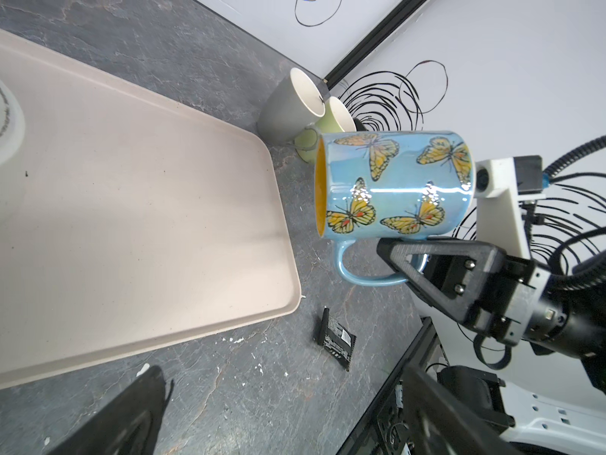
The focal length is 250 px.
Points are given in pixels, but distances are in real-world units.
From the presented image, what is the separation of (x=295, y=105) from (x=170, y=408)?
0.380m

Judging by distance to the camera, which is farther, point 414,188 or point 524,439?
point 524,439

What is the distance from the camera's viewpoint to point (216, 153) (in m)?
0.351

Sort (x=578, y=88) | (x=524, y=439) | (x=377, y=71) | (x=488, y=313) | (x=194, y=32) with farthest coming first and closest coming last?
1. (x=377, y=71)
2. (x=578, y=88)
3. (x=194, y=32)
4. (x=524, y=439)
5. (x=488, y=313)

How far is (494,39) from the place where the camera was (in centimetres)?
60.6

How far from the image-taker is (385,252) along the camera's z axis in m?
0.231

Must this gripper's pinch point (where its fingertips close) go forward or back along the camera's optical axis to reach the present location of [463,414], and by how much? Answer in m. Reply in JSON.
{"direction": "back", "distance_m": 0.023}

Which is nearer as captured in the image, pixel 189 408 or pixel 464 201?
pixel 464 201

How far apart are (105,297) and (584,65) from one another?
851mm

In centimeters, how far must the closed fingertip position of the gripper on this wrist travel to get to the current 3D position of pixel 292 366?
25.7

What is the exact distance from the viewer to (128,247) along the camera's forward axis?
0.749 feet

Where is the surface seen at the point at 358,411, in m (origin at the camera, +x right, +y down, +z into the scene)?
(0.081, 0.257, 0.383)

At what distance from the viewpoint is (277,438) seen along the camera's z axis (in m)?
0.273

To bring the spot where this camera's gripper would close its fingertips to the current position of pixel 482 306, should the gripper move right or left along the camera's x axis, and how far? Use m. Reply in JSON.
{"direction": "right", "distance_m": 0.153}

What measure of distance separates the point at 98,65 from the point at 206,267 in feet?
0.799

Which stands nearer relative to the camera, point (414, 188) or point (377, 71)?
point (414, 188)

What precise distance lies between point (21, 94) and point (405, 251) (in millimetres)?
358

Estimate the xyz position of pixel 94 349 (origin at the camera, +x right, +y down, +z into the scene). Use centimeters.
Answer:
(-16.3, 8.9, 18.4)

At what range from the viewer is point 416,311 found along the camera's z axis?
0.675m

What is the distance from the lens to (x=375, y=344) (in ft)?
1.574

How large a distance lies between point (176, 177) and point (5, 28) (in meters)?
0.186

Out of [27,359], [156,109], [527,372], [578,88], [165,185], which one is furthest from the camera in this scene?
[527,372]

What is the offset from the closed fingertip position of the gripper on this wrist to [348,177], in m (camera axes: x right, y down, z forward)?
(0.040, -0.087, 0.098)

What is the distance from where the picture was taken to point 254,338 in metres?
0.297

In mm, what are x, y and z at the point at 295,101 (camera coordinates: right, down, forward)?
(-13, -176, 384)

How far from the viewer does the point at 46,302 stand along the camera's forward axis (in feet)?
0.570

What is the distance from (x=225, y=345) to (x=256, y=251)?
118mm
